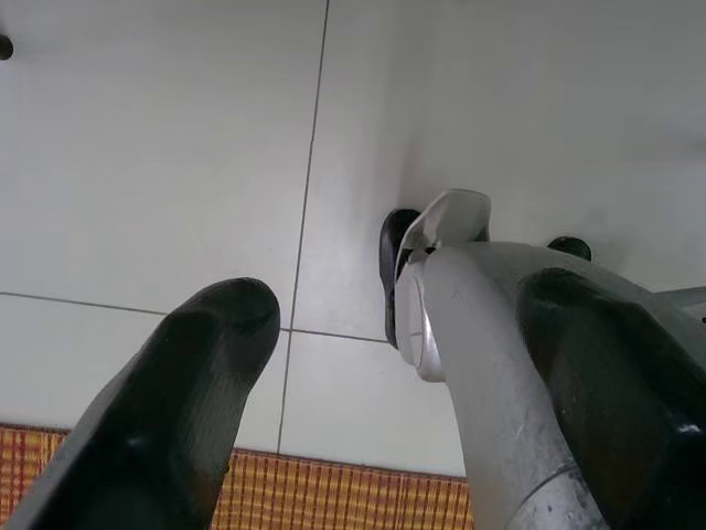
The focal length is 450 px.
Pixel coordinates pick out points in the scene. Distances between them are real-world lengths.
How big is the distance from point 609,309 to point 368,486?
68.1 cm

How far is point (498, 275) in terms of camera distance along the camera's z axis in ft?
0.547

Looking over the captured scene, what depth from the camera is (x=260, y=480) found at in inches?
26.67

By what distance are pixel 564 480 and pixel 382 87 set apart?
22.10 inches

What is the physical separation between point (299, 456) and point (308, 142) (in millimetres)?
458

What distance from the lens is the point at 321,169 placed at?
59.3 centimetres

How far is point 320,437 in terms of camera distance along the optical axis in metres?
0.657

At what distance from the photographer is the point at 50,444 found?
67.8 cm

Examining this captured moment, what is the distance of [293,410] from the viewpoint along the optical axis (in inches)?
25.83

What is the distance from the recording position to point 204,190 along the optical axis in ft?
1.976

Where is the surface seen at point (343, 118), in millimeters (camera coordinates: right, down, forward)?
(-20, -200, 579)

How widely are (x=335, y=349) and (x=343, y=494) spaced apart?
231 millimetres

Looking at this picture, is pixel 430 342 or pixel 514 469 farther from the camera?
pixel 430 342

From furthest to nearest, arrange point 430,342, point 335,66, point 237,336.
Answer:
point 335,66
point 430,342
point 237,336

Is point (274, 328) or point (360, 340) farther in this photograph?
point (360, 340)

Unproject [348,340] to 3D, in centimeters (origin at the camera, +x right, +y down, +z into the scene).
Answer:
(-1.6, 10.4, 65.0)

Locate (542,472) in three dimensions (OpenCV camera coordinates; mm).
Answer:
(37, 41, 89)

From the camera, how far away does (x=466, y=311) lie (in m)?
0.160

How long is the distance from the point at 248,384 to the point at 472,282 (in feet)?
0.344

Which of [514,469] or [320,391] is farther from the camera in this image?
[320,391]

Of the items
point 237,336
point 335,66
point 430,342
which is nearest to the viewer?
point 237,336

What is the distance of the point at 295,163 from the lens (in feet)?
1.942

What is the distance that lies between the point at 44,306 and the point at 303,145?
0.457m
